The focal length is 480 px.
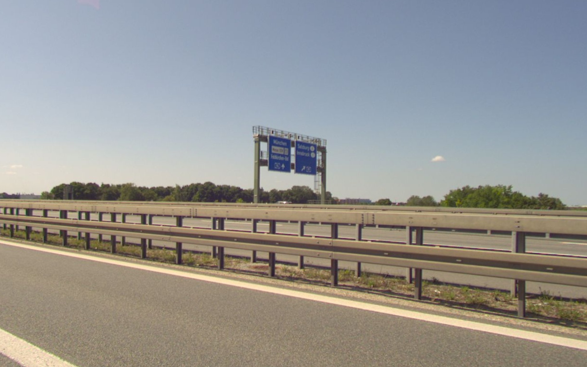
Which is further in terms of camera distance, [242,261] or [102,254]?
[102,254]

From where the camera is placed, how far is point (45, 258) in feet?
34.9

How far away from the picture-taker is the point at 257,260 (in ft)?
36.3

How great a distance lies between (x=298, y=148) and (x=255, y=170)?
8.48 metres

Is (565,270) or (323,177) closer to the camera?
(565,270)

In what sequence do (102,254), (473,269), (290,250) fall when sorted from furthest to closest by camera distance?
1. (102,254)
2. (290,250)
3. (473,269)

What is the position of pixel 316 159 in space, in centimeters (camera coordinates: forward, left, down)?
(6686, -308, -325)

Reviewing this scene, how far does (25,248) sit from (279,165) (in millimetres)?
47800

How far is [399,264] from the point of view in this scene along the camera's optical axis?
691 cm

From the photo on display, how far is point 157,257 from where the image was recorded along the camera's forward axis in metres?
11.9

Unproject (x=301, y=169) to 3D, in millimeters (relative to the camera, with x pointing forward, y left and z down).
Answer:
(63751, -890, -1745)

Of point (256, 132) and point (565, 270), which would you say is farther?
point (256, 132)

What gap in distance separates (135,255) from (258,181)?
147ft

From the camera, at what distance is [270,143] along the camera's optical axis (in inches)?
2297

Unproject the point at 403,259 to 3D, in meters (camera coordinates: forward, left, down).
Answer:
(6.90, -1.50, 1.03)

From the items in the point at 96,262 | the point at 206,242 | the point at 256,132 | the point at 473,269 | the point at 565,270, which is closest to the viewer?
the point at 565,270

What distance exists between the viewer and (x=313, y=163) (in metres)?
66.3

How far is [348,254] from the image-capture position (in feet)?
24.5

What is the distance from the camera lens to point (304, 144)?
64463 mm

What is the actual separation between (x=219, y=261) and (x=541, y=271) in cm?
723

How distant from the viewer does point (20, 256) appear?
34.9ft

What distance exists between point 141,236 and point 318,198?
59.9 metres

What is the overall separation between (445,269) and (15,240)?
14820 millimetres
